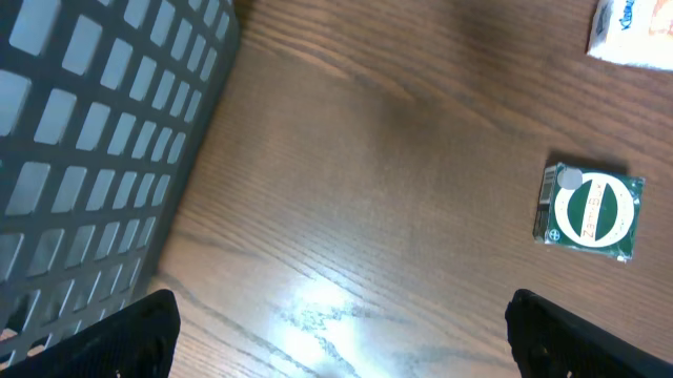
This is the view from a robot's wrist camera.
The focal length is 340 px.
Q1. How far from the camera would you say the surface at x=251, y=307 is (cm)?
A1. 31 cm

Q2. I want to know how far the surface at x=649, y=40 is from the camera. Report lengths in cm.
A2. 25 cm

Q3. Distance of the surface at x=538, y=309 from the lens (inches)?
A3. 3 in

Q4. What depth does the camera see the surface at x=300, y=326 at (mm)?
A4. 304 mm

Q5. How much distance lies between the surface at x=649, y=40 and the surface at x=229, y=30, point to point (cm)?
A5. 33 cm

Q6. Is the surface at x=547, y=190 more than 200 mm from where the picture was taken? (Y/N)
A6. Y

